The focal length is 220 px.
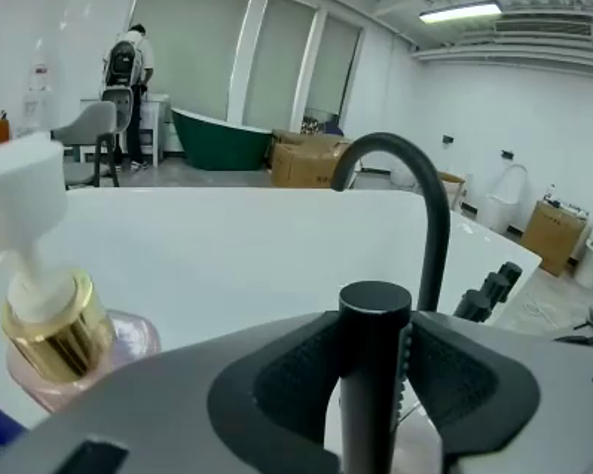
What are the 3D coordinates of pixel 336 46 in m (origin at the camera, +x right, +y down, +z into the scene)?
(0.451, -3.132, 2.942)

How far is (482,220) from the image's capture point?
2239 millimetres

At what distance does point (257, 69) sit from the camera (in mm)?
2921

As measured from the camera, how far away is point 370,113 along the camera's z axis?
362.4 centimetres

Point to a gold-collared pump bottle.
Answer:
[52, 324]

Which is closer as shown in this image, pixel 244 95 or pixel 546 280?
pixel 546 280

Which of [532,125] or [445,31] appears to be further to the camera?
[445,31]

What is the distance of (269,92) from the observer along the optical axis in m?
3.151

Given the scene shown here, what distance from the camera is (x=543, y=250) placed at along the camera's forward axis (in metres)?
1.447

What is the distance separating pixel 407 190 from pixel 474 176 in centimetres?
121.0

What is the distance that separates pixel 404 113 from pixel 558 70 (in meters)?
2.925

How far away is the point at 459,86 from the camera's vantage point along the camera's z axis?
104.99 inches

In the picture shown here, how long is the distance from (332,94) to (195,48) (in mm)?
2239

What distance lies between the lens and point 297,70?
305.8 centimetres

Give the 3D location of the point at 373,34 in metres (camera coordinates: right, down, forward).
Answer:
(1.097, -3.535, 2.845)

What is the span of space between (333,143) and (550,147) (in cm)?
299.6

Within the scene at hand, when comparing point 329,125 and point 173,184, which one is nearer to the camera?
point 173,184

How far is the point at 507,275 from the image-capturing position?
0.325 m
